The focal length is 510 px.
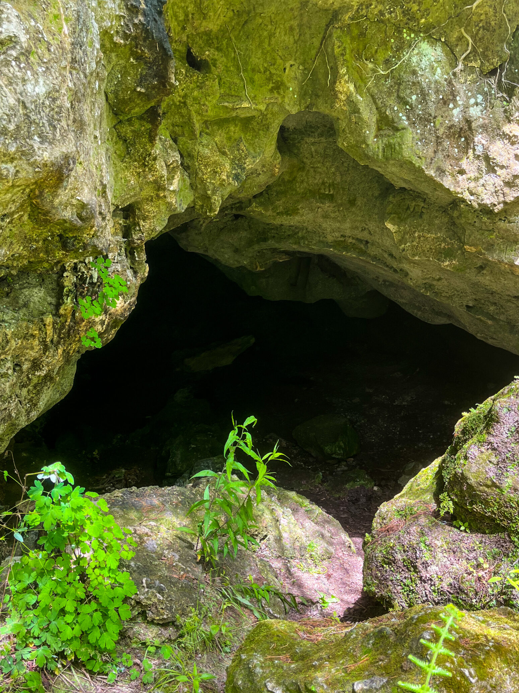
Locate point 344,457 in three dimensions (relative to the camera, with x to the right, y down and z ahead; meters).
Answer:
(1.12, 1.46, 6.74)

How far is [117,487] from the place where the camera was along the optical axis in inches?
242

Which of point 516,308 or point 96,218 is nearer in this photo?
point 96,218

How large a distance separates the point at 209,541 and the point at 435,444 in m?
4.56

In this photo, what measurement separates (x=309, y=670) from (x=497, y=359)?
665cm

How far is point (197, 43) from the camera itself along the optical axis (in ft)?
11.1

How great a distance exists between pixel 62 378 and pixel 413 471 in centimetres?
449

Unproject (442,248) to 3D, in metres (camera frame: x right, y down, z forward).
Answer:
(1.57, -0.84, 4.47)

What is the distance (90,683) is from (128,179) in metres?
2.67

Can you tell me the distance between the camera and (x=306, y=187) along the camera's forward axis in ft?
15.8

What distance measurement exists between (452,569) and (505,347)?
370 cm

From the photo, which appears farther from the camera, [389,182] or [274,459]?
[274,459]

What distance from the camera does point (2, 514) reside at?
2105mm

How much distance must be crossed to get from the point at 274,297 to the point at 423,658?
251 inches

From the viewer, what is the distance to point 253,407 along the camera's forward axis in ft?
26.2

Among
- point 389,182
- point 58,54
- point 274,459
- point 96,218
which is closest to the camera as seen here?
point 58,54

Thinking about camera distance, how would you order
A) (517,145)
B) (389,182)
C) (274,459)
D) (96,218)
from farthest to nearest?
1. (274,459)
2. (389,182)
3. (517,145)
4. (96,218)

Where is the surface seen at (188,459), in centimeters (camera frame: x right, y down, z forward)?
(-89, 141, 628)

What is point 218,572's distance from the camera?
2.96m

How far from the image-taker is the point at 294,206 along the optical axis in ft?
16.2

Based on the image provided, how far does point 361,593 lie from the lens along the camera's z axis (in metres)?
3.26

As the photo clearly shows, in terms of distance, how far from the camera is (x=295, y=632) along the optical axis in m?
2.18

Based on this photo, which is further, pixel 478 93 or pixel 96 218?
pixel 478 93
